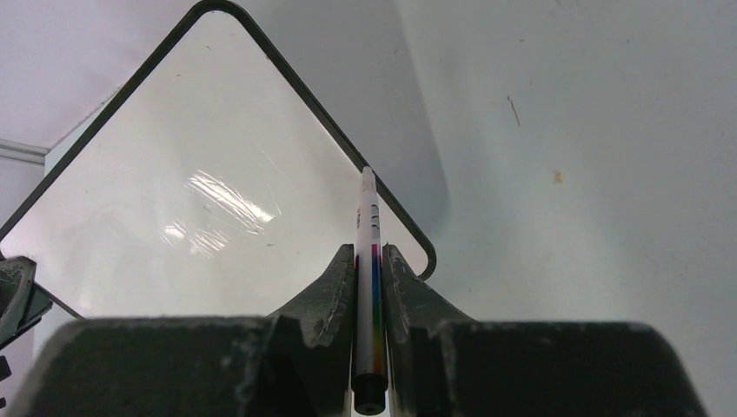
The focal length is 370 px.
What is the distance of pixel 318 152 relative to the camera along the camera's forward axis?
21.8cm

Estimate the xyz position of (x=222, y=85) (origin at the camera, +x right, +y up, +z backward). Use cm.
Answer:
(-8.2, 6.8, -20.3)

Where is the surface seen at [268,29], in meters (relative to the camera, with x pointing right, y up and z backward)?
(-0.118, 0.207, -0.425)

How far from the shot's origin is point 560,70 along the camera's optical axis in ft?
0.82

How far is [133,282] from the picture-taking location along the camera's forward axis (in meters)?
0.29

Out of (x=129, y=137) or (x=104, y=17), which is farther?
(x=104, y=17)

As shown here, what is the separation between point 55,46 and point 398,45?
0.52 meters

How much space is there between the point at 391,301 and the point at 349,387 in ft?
0.08

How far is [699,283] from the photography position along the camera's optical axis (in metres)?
0.20

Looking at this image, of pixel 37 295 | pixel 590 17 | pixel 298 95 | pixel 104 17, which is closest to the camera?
pixel 298 95

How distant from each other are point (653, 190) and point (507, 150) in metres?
0.09

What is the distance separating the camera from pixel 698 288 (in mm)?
199

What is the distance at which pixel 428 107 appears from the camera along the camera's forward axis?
0.30 m

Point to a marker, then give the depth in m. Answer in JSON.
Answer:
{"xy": [368, 218], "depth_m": 0.152}

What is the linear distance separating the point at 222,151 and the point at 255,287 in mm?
108

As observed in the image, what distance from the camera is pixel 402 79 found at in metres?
0.32

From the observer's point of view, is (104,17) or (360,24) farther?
(104,17)

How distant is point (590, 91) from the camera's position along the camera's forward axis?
0.787ft
